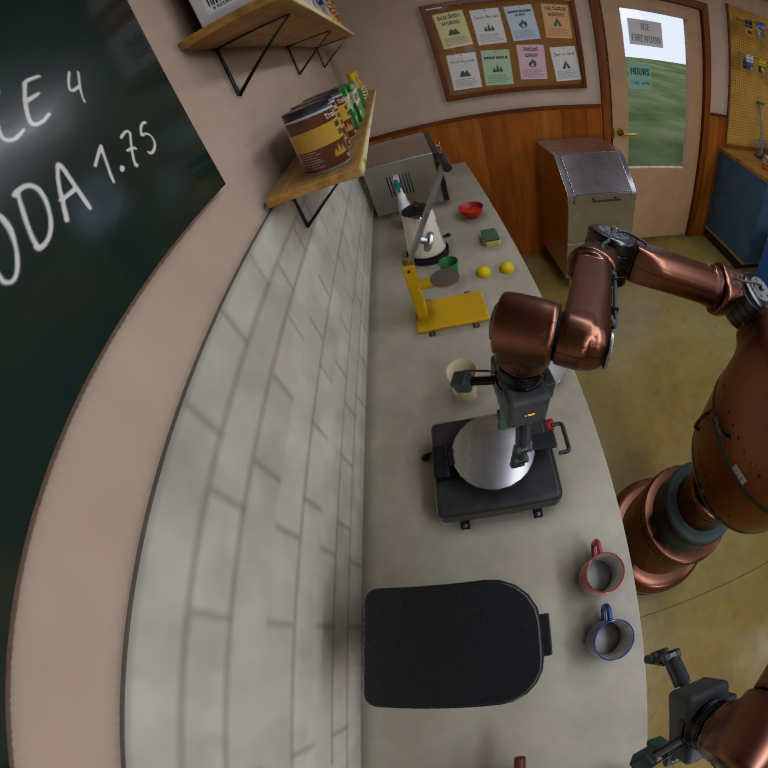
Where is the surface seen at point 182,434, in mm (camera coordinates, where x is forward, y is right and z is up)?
(351, -221, -55)

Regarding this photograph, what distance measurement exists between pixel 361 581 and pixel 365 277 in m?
1.061

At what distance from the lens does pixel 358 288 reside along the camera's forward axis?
48.06 inches

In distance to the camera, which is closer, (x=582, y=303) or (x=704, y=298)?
(x=582, y=303)

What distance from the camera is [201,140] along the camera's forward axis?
1.336ft

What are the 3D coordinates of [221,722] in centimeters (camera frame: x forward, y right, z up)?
(24.9, -18.4, -38.3)

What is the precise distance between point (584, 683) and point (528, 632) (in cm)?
37.9

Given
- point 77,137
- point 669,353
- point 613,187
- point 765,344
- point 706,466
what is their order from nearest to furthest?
point 77,137, point 765,344, point 706,466, point 613,187, point 669,353

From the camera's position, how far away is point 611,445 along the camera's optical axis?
5.193 feet

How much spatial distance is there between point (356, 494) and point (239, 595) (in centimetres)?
48.5

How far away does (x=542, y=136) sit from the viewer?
1.849 metres

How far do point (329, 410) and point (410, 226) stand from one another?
847 millimetres

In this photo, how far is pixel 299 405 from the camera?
64.7 centimetres

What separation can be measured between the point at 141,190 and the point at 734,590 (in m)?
2.324

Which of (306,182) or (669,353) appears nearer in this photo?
(306,182)

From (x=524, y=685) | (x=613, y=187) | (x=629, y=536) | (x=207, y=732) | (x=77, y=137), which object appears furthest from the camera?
(x=613, y=187)

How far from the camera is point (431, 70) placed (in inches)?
61.83

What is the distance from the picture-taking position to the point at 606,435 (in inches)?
63.89

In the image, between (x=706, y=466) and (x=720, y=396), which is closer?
(x=720, y=396)

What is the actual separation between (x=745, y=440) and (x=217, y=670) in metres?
0.901

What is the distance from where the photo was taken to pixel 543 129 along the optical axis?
5.932 ft

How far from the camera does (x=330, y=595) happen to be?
592 millimetres

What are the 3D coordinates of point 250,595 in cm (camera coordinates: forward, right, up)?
(38.8, -17.2, -27.2)
